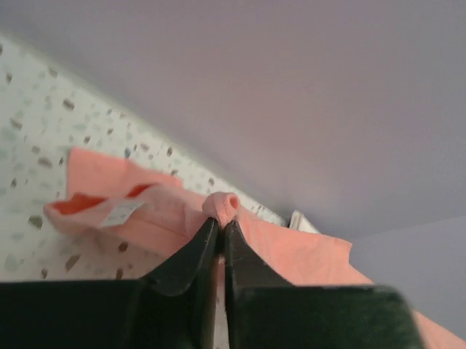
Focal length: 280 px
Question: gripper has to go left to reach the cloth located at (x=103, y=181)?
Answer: Yes.

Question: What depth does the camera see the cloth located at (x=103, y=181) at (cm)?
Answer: 47.1

